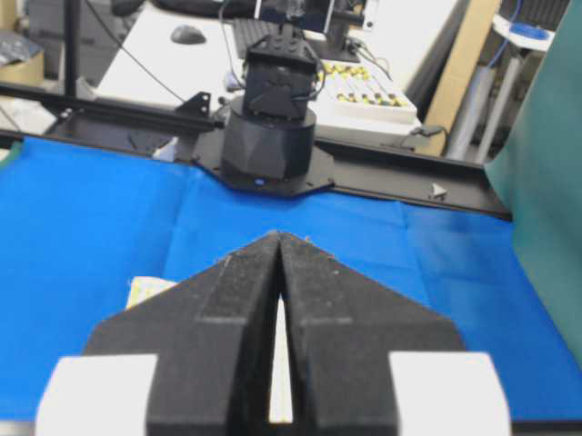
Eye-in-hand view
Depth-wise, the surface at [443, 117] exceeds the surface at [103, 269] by 1967 millimetres.
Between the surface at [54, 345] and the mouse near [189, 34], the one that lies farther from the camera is the mouse near [189, 34].
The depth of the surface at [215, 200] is 689 millimetres.
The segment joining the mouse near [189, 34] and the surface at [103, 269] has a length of 805 millimetres.
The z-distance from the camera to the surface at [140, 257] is 570 millimetres.
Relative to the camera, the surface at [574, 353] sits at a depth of 561 millimetres.
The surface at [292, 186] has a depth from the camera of 718 millimetres.
